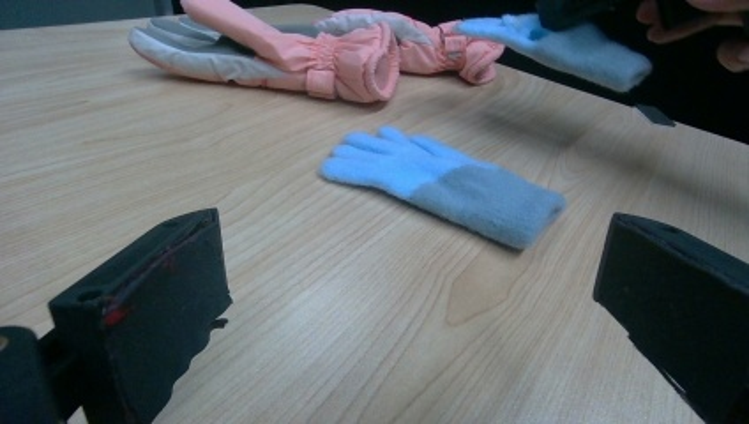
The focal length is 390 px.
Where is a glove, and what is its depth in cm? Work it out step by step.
Location: (442, 181)
Endpoints: (340, 144), (550, 223)
Size in the image = √((550 - 340)² + (223 - 144)²) = 224 px
Real size ≈ 13.1 cm
Depth = focal length · real size / size in the image = 390 · 13.1 / 224 = 22.8 cm
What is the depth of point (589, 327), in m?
0.161
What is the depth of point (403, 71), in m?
0.386
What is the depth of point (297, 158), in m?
0.239
